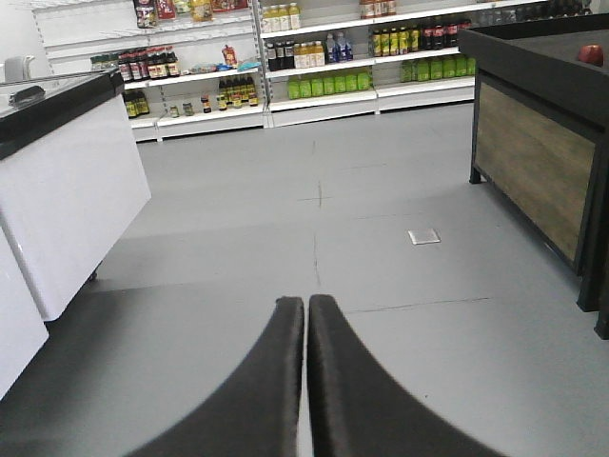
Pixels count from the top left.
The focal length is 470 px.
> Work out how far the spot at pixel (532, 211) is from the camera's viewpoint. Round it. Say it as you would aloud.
One hundred seventy-eight centimetres
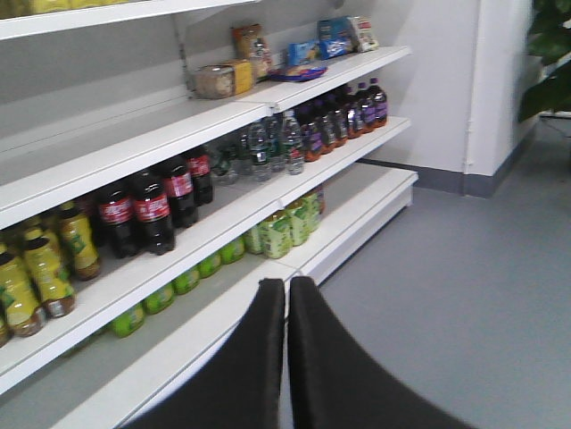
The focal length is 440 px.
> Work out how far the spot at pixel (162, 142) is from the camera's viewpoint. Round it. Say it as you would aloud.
One hundred five centimetres
